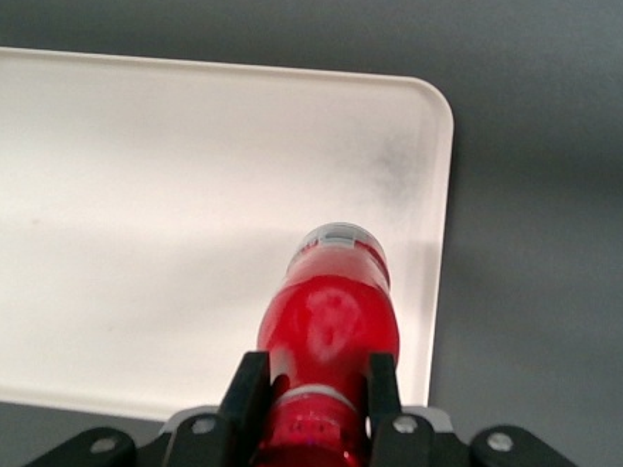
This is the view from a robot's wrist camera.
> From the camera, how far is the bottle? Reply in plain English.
Estimated at 0.158 meters.
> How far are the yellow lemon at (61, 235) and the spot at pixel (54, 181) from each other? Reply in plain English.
No yellow lemon in view, so I can't say.
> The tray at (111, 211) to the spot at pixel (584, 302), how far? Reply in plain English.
About 0.354 meters apart.
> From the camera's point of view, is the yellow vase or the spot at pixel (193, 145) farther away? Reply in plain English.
I don't see the yellow vase anywhere in the frame.
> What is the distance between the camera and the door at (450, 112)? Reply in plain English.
I can't tell, because I don't see any door.
